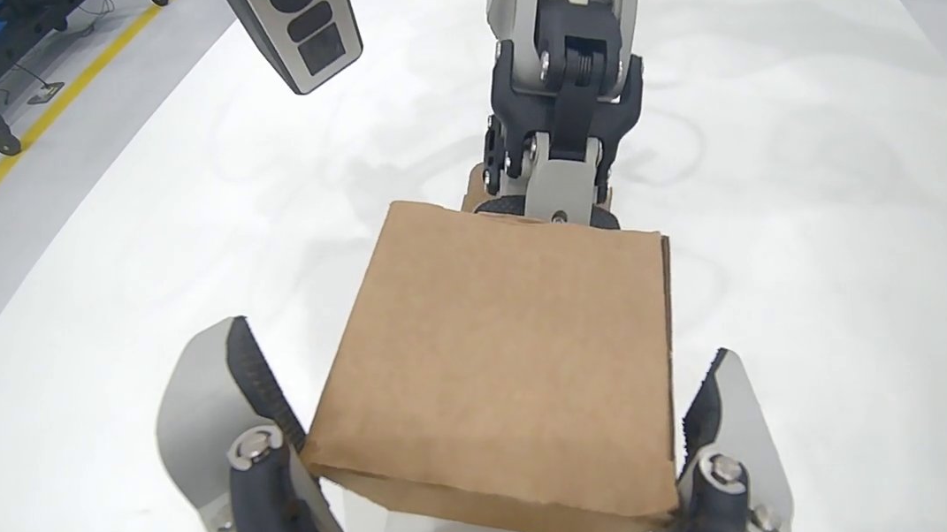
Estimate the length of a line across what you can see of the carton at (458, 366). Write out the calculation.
Actual size ≈ 8.0 cm
Endpoints: (337, 351), (671, 394)
Apparent size = √((671 − 337)² + (394 − 351)²) = 337 px
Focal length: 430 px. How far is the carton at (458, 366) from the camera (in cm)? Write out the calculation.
Depth = focal length × actual size / apparent size = 430 × 8.0 / 337 = 10.2 cm
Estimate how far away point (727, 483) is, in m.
0.080
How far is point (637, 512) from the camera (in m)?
0.084
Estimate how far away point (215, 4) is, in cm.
169.9
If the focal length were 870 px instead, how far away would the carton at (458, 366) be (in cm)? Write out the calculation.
Depth = focal length × actual size / apparent size = 870 × 8.0 / 337 = 20.7 cm
